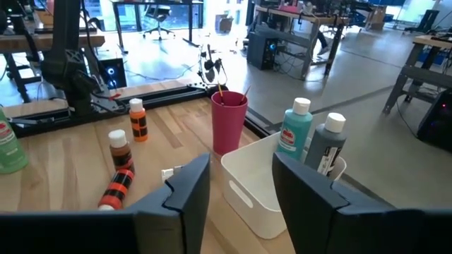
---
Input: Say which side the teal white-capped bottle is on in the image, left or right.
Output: Right
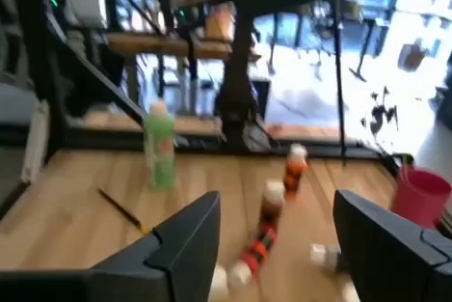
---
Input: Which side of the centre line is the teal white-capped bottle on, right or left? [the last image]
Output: Left
